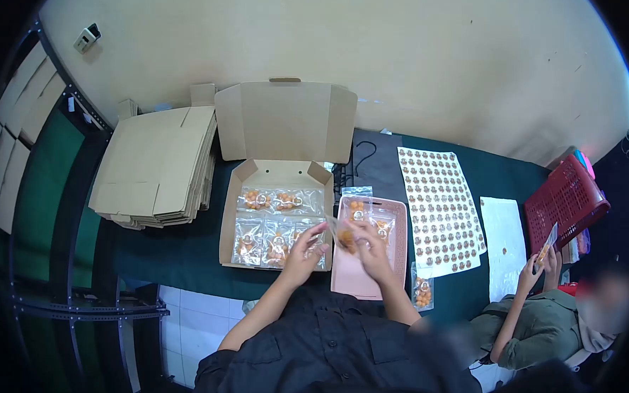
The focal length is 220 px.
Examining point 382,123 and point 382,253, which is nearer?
point 382,253

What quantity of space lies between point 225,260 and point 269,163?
1.278ft

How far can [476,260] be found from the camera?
65.9 centimetres

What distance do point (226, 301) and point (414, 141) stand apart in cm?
145.2

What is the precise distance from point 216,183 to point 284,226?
313 millimetres

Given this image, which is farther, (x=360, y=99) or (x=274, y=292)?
(x=360, y=99)

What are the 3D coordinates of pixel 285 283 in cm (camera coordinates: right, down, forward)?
(-5.8, 17.2, 40.4)

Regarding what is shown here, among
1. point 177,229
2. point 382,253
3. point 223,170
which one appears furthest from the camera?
point 223,170

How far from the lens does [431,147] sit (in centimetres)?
83.4

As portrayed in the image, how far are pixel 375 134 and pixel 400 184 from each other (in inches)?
9.19

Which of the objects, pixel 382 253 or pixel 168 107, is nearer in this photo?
pixel 382 253

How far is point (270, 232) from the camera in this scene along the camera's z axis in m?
0.670

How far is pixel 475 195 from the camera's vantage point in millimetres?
780

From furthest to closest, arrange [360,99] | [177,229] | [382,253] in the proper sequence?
[360,99] > [177,229] > [382,253]

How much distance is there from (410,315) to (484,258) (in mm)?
573

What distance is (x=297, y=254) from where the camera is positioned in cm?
41.8

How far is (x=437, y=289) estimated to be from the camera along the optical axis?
610 millimetres

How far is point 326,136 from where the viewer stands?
0.742 m

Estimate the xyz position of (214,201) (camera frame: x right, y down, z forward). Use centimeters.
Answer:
(-36.4, 1.7, 72.9)

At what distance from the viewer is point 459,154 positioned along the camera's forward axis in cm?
82.7

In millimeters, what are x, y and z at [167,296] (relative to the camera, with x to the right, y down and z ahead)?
(-1082, 733, 1196)

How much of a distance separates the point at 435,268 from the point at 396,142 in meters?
0.515

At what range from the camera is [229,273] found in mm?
620
